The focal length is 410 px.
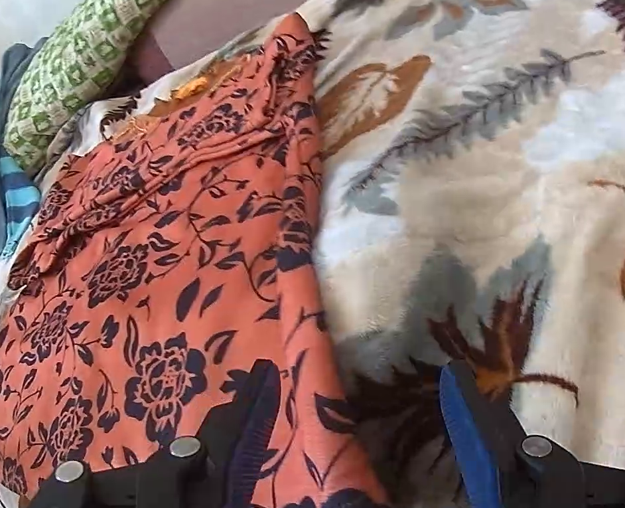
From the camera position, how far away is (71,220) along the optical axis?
1.396 ft

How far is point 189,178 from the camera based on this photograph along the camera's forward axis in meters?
0.372

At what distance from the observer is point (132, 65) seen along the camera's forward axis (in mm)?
689

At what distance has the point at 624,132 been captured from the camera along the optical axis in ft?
0.612

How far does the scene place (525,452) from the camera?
0.067 metres

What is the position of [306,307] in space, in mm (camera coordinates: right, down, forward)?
(-3, 24, 182)

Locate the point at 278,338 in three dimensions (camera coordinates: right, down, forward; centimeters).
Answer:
(-1.9, 4.6, 21.8)

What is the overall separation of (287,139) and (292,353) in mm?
225

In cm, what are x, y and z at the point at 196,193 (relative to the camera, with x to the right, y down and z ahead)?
(-10.5, -5.4, 35.3)

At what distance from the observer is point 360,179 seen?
23.1cm

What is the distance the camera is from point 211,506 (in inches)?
2.48

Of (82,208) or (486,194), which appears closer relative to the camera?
(486,194)

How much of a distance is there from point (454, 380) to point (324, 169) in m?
0.217

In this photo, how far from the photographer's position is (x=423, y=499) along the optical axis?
14.6 cm

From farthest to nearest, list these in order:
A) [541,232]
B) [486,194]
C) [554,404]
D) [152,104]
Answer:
1. [152,104]
2. [486,194]
3. [541,232]
4. [554,404]

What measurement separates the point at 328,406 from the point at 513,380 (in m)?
0.079

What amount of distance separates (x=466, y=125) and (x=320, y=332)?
0.186 meters

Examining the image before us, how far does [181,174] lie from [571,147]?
0.333m

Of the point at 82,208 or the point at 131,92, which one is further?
the point at 131,92

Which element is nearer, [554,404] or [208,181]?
[554,404]

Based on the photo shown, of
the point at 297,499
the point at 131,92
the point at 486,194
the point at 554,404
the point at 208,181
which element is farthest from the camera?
the point at 131,92

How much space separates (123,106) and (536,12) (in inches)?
25.60

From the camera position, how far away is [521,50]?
28.5cm
